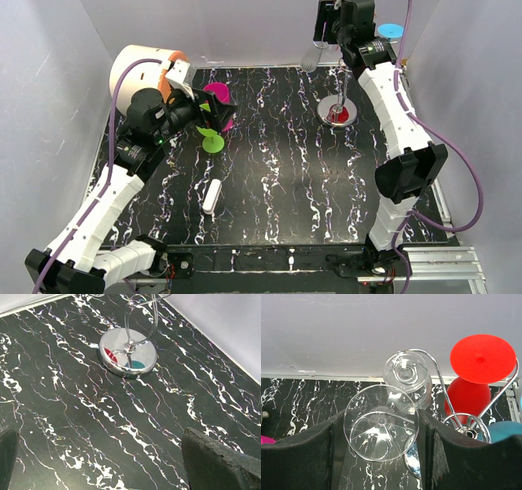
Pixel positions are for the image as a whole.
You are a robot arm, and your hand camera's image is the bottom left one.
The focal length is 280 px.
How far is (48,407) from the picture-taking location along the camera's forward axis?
0.52 metres

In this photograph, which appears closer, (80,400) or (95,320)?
(80,400)

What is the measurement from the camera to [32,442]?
0.47 metres

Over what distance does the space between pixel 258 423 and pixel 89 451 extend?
16.35 inches

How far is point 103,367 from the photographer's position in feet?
2.05

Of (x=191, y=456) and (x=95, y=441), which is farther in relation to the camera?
(x=95, y=441)

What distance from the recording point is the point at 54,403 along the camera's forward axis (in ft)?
1.74

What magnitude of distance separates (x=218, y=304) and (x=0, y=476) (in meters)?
0.79

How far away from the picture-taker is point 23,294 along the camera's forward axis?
0.65 m

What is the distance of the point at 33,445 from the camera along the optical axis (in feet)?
1.54

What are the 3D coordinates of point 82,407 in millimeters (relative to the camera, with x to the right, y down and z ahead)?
(-96, 30, 546)

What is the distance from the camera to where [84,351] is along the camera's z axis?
0.63 m

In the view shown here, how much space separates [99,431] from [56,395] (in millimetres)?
113

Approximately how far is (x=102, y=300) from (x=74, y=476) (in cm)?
49.6

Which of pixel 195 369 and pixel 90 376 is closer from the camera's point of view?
pixel 90 376

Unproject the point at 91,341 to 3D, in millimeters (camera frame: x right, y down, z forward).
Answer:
(-93, -122, 659)

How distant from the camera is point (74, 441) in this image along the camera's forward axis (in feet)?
1.64

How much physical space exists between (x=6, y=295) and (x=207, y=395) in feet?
1.73

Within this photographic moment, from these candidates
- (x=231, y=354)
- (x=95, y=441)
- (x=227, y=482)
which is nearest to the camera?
(x=227, y=482)

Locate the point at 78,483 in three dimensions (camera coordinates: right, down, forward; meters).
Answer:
(-0.088, 0.156, 0.457)

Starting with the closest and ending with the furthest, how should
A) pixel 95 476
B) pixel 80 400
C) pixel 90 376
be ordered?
1. pixel 95 476
2. pixel 80 400
3. pixel 90 376

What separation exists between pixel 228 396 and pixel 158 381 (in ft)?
0.60

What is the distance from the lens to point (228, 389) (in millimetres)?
711
